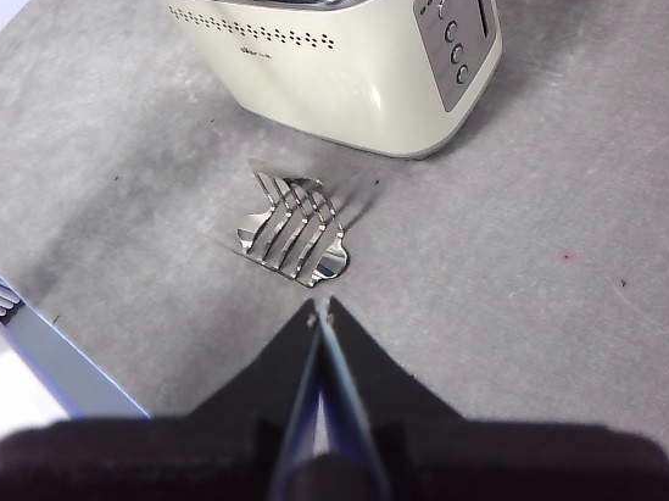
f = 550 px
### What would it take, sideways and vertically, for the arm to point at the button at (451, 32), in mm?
86 millimetres right; 48 millimetres up.

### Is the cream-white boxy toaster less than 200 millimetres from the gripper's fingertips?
No.

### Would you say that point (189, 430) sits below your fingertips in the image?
Yes.

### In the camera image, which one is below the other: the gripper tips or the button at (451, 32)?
The gripper tips.

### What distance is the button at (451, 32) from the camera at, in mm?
367 millimetres.

